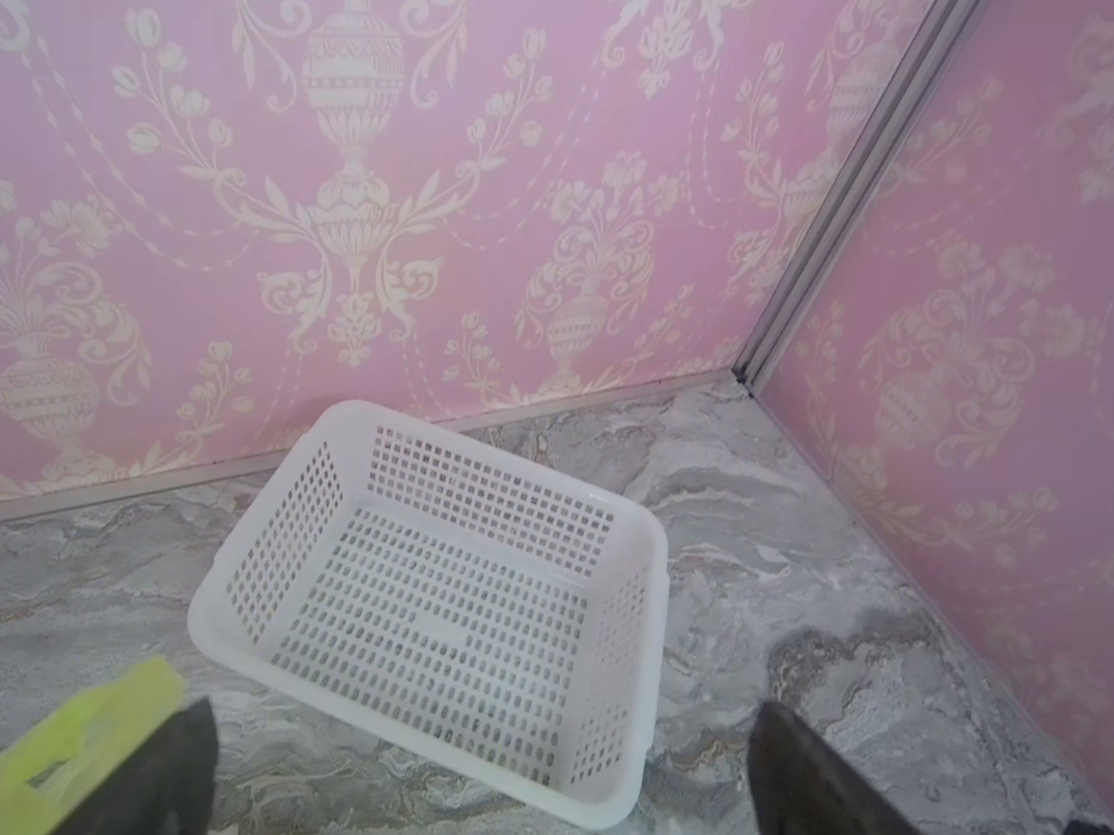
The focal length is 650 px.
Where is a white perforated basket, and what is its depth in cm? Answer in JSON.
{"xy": [441, 589], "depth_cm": 63.2}
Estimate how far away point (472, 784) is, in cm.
52.3
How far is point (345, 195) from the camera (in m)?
0.57
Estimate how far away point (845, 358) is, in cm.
84.3
